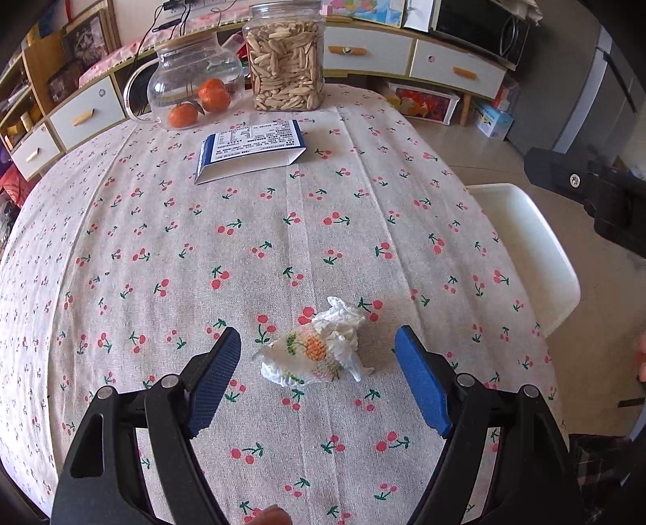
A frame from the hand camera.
distance from camera to the tablecloth at x=282, y=242? Give it in centimeters.
=> Looks like 17.0 cm.
Checking: how far is the surface at x=371, y=171 from the surface at x=436, y=356? Give it in centimeters.
=> Around 17.2 cm, point to point.
The surface at x=299, y=202 is how far from the crumpled tissue at x=317, y=351? Give it in centimeters.
=> About 11.9 cm apart.
How far back from the lens is the crumpled tissue at x=317, y=351? Give it in centimeters.
=> I'd say 10.9 cm.
